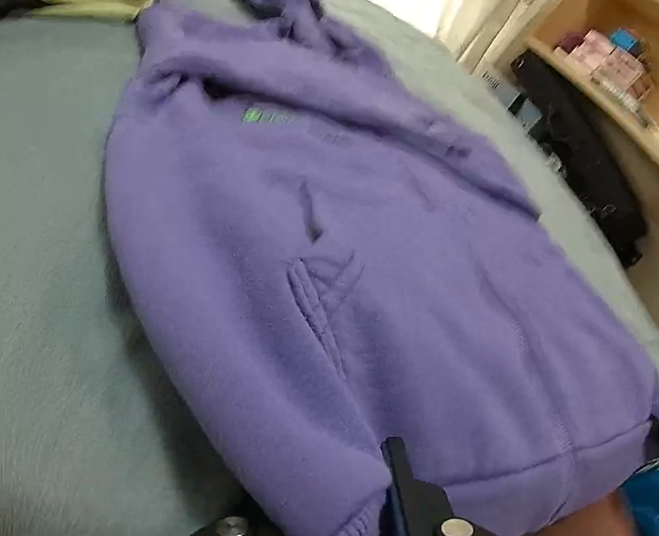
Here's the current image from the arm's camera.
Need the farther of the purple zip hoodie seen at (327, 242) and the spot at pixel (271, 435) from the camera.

the purple zip hoodie seen at (327, 242)

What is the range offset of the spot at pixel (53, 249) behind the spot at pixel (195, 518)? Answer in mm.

42 millimeters

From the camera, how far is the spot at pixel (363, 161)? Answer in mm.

321 millimeters

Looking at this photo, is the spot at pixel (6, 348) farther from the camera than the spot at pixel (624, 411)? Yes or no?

no

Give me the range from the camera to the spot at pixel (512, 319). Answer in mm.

234 millimeters

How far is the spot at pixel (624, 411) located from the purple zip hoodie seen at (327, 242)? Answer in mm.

249 millimeters

